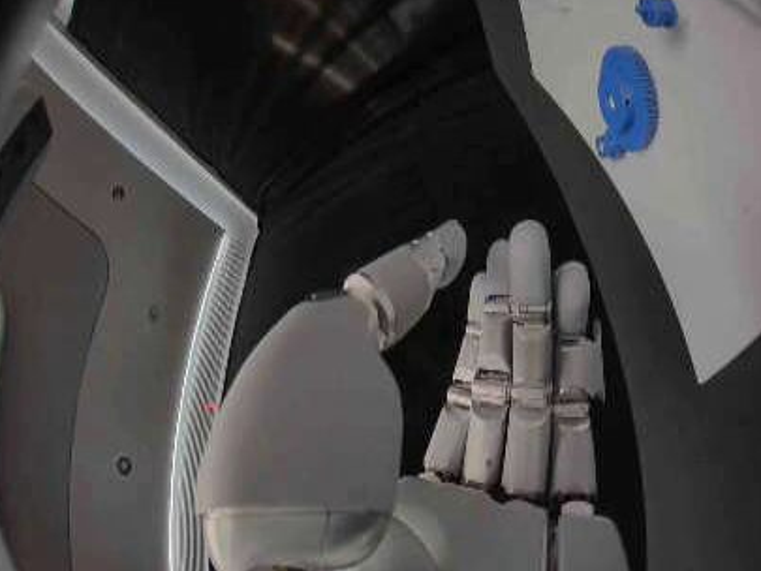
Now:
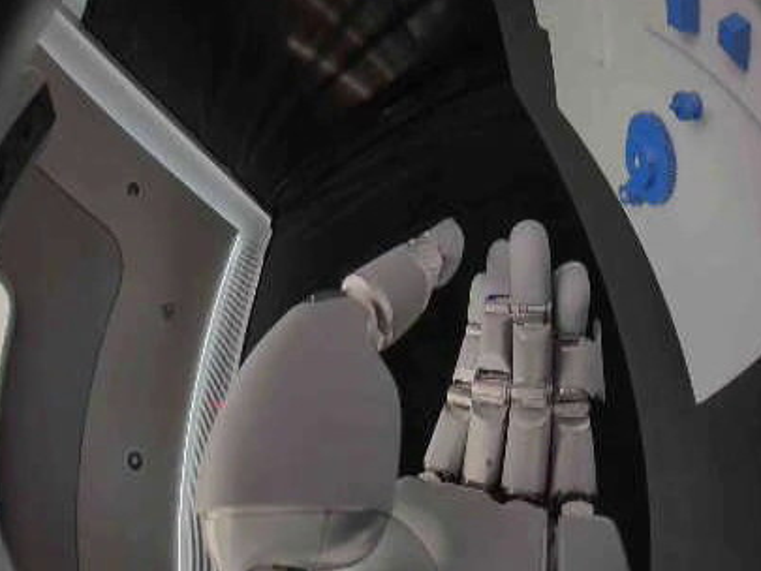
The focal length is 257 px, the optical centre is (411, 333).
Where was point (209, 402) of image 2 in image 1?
[198, 405]
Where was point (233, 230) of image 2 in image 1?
[219, 230]
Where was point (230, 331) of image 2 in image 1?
[216, 333]
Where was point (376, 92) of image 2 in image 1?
[361, 86]
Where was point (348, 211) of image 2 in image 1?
[332, 206]
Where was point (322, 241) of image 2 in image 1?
[306, 238]
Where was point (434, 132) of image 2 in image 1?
[418, 123]
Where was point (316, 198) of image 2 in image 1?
[301, 195]
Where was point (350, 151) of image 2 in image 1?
[335, 146]
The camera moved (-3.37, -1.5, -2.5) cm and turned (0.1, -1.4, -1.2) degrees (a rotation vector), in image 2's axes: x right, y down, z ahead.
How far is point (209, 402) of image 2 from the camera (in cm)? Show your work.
In image 1: (198, 405)
Lens distortion: too large to triangulate
Estimated depth ≈ 120.4 cm
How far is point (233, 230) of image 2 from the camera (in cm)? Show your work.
In image 1: (219, 230)
Lens distortion: too large to triangulate
Estimated depth ≈ 147.7 cm
